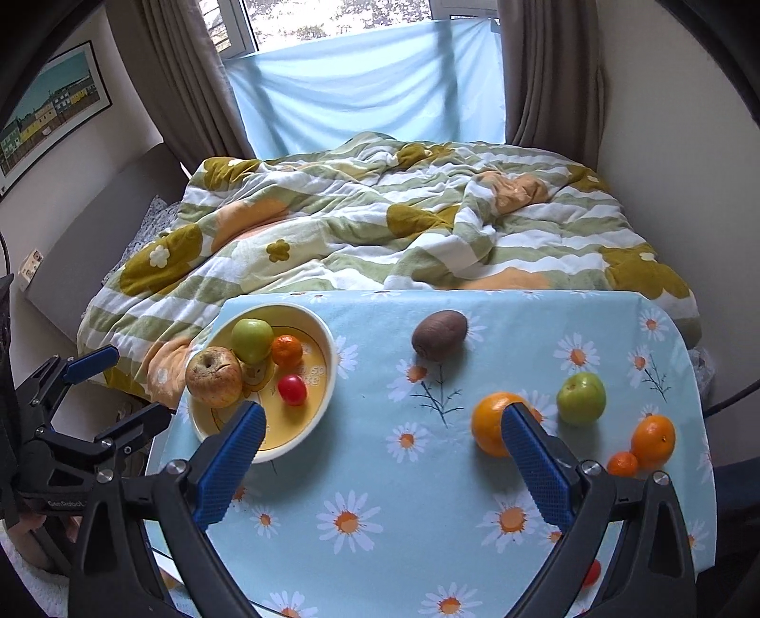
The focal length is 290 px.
Which is it in the photo: is the small mandarin to the left or to the right of the brown kiwi?
(A) left
(B) right
-> (A)
Getting the blue daisy cloth at x=380, y=546 to the wrinkled tan apple at x=213, y=377 means moving it which way on screen, right or left?
(A) right
(B) left
-> (B)
Which direction on screen, down or up, brings the blue daisy cloth at x=380, y=546 to the cream bowl at x=328, y=375?
(A) down
(B) up
-> (B)
Is the brown kiwi over 0.1 m wide?
(A) Yes
(B) No
-> (B)
